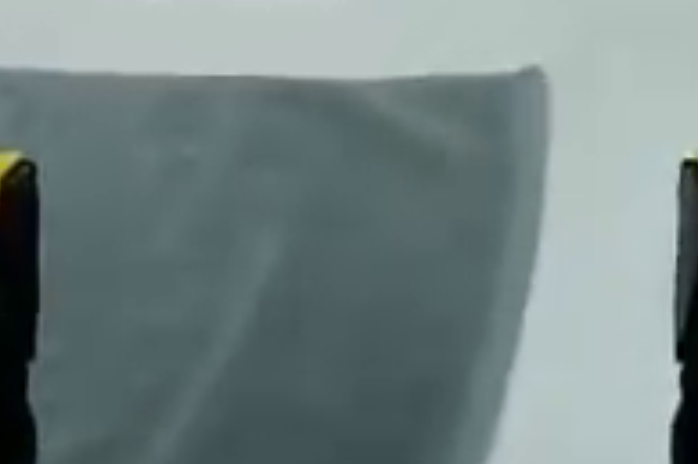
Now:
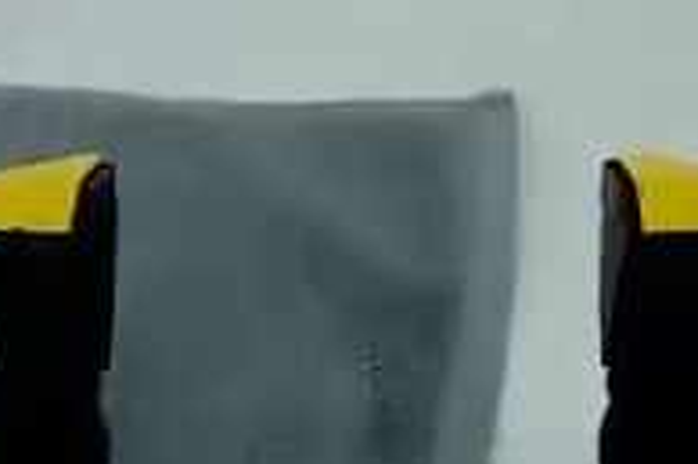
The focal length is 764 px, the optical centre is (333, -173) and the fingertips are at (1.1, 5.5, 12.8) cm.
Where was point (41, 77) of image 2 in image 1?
[184, 69]
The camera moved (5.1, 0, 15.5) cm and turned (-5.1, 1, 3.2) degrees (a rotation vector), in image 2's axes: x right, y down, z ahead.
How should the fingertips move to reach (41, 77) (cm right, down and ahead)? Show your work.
Match in image 1: (184, 69)
Lens distortion: too large to triangulate
Estimated depth ≈ 33.9 cm
Right of the camera ≈ -14.3 cm
Down from the camera ≈ 12.2 cm
Offset = (right, down, depth) - fingertips = (-14.3, 12.2, 33.9) - (1.1, 5.5, 12.8) = (-15.4, 6.7, 21.1) cm
Between the fingers? no
